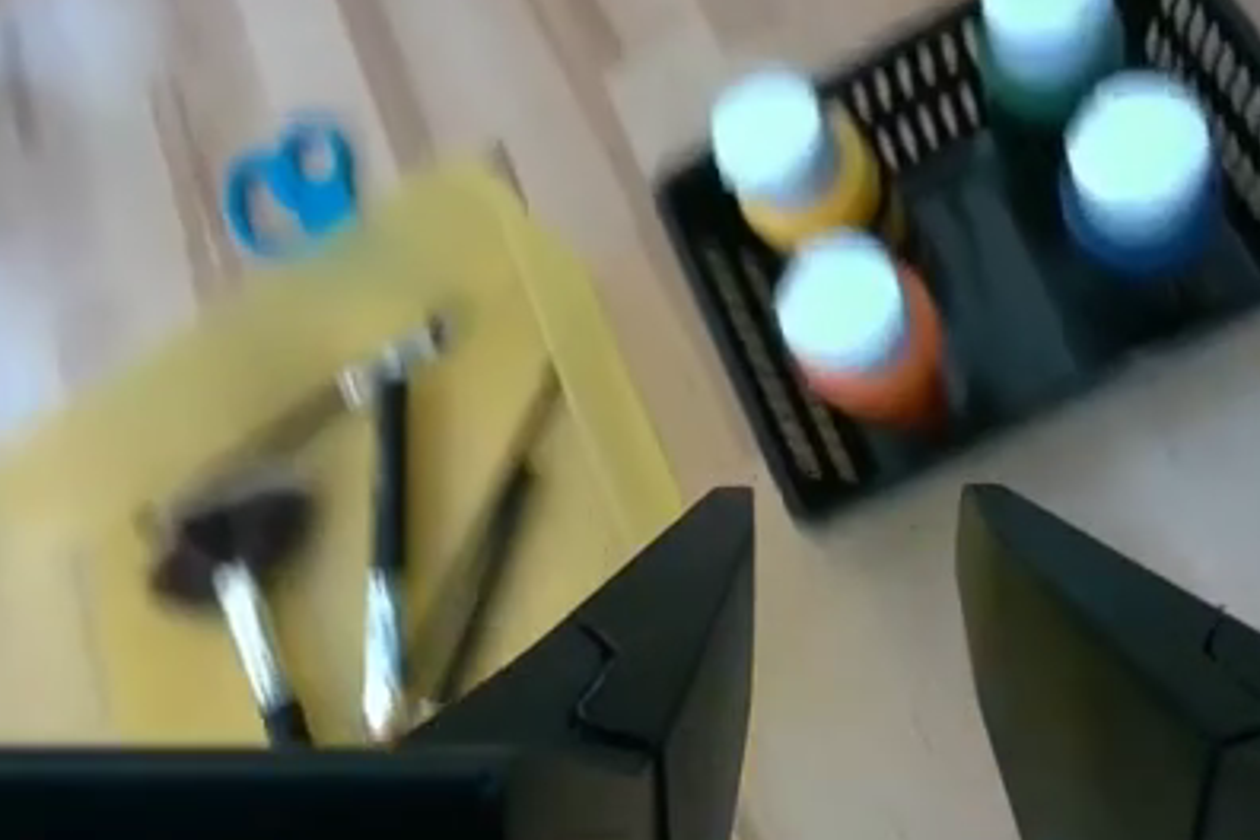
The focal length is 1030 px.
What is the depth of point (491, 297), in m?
0.363
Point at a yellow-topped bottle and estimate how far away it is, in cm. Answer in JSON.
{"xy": [797, 163], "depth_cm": 22.6}
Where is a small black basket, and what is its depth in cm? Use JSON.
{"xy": [1051, 322], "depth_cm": 29.8}
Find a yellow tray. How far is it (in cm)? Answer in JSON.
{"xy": [39, 657], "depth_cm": 37.0}
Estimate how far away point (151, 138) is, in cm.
44.6
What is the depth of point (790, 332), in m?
0.217
